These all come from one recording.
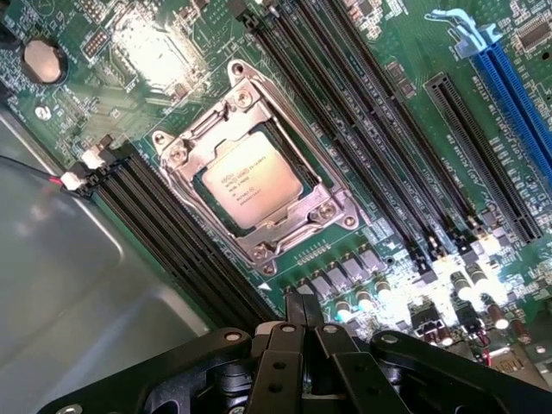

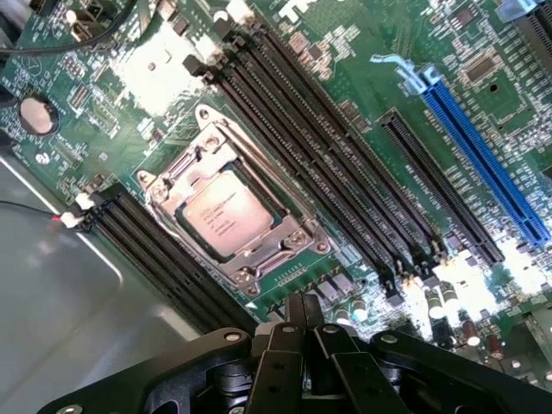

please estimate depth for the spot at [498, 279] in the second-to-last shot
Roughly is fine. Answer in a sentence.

It's about 181 millimeters away.

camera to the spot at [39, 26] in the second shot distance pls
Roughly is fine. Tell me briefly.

Roughly 177 millimeters.

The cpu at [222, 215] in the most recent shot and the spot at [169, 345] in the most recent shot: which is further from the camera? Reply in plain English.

The spot at [169, 345] in the most recent shot, by depth.

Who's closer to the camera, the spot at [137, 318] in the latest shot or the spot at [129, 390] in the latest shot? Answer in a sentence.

The nearer one is the spot at [129, 390] in the latest shot.

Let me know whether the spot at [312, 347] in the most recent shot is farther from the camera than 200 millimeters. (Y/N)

N

